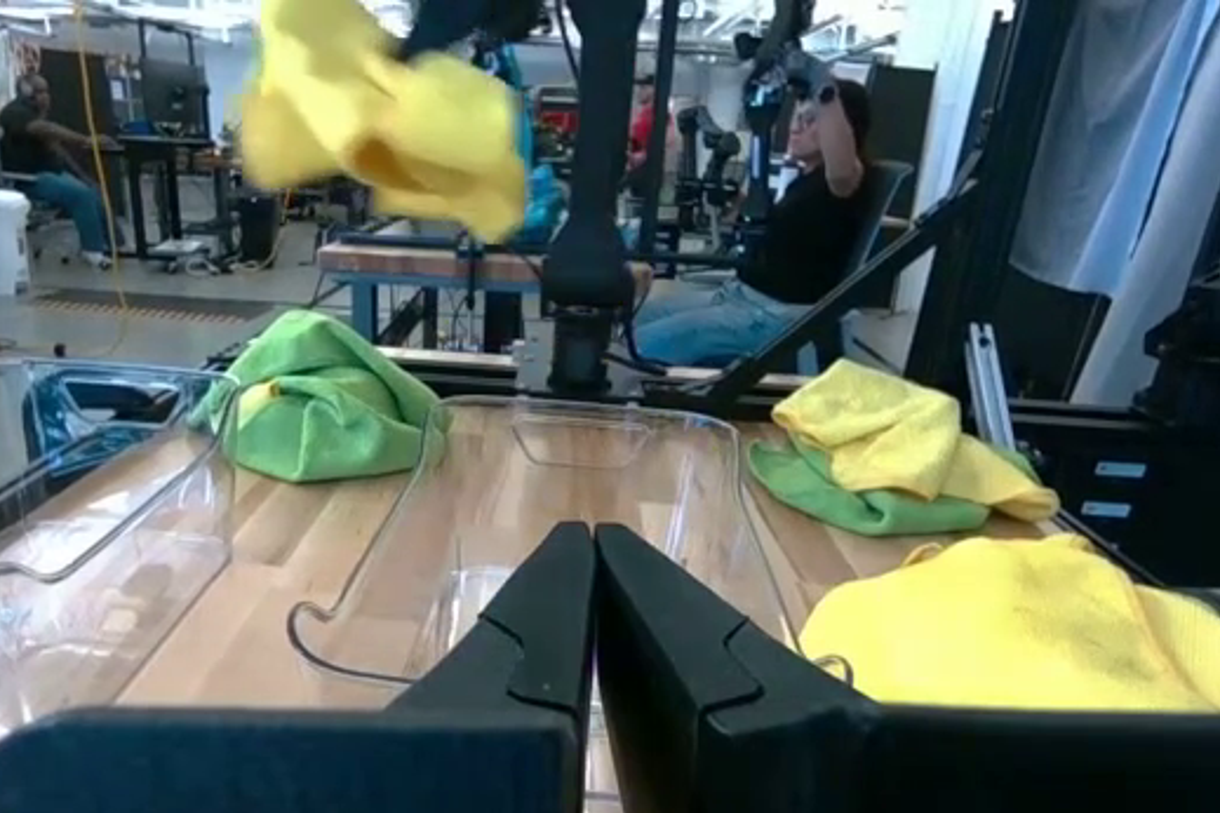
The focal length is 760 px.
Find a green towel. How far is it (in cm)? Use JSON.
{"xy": [332, 410], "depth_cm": 56.7}
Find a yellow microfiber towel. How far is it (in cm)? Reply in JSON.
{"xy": [1007, 623], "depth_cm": 30.5}
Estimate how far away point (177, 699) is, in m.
0.341
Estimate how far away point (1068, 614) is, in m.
0.309
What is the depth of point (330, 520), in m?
0.513
